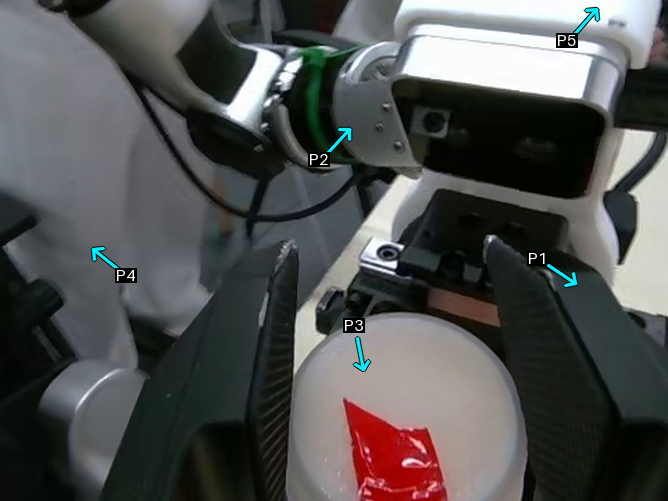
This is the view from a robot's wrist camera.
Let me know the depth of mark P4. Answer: 30.3 in.
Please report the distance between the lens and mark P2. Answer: 10.4 in.
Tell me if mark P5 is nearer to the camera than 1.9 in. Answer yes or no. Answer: No.
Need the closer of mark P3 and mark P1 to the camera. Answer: Mark P1.
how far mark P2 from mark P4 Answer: 24.2 in.
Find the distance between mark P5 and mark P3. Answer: 3.0 in.
